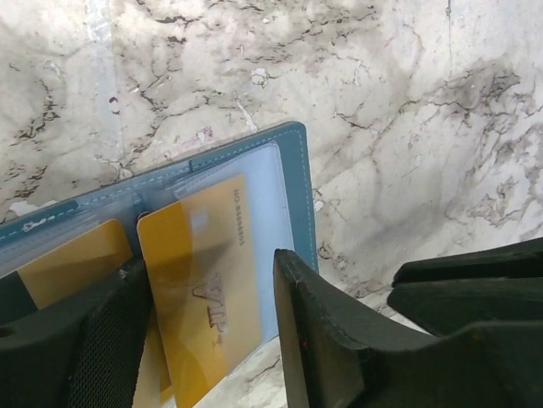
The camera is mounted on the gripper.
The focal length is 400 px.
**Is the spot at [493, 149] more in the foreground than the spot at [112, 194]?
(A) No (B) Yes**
A

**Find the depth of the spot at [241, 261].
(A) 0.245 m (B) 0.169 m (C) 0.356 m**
B

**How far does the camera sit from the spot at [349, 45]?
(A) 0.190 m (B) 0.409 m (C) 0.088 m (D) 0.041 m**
A

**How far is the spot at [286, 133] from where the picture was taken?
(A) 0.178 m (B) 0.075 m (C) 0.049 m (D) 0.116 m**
A

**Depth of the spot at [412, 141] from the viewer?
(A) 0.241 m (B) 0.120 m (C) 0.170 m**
A

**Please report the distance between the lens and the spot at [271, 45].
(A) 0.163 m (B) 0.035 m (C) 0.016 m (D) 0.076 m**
A

